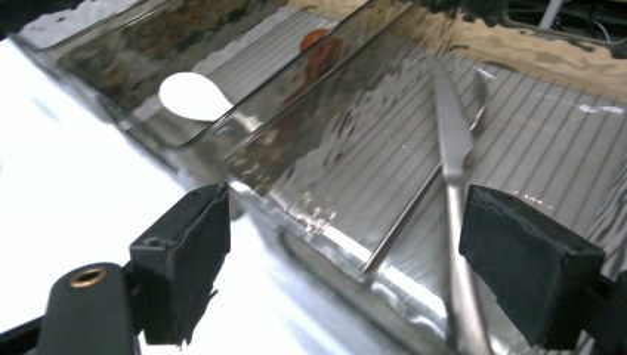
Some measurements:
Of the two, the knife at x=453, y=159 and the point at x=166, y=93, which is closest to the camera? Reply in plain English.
The knife at x=453, y=159 is nearer.
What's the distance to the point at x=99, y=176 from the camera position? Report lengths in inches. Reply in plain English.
The point at x=99, y=176 sits about 10.2 inches away.
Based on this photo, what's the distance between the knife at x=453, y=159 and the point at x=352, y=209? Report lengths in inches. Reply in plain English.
Approximately 3.1 inches.
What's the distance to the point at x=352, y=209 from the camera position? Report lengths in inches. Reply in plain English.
The depth is 8.2 inches.
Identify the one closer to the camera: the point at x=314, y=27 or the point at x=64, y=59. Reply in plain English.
That would be the point at x=64, y=59.
